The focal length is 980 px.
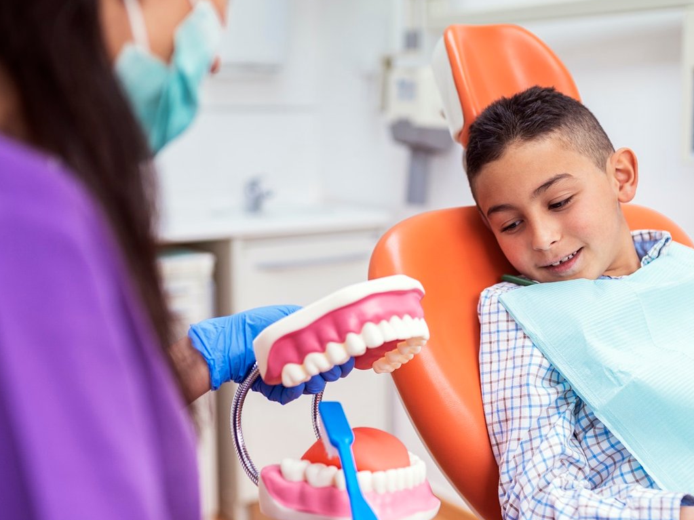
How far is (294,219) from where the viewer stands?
2.94 meters

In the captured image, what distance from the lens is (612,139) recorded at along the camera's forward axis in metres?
2.39

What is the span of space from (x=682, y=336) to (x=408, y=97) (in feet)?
5.57

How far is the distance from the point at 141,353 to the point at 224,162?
274 cm

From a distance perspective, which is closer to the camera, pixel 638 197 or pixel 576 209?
pixel 576 209

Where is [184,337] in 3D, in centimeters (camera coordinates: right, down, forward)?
(-20, 9, 120)

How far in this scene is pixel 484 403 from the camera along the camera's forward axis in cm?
127

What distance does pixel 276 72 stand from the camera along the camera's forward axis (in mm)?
3344

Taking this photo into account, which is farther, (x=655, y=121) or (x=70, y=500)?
(x=655, y=121)

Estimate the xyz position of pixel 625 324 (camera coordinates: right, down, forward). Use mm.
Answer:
(377, 87, 1306)

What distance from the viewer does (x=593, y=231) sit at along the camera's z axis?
4.37ft

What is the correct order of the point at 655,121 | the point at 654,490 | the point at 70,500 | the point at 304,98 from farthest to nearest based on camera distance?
the point at 304,98 > the point at 655,121 > the point at 654,490 > the point at 70,500

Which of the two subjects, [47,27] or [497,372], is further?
[497,372]

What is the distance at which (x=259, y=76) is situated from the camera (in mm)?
3301

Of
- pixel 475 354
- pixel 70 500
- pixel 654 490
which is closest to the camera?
pixel 70 500

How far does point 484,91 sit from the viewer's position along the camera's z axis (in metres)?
1.49

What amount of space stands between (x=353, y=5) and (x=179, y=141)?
73 centimetres

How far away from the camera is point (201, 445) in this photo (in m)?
2.78

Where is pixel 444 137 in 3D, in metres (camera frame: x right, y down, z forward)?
(0.28, -0.35, 2.80)

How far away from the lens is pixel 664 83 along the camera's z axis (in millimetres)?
2220

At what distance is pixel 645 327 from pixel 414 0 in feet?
5.99

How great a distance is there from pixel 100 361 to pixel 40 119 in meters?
0.16

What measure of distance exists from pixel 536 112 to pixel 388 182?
1.79m
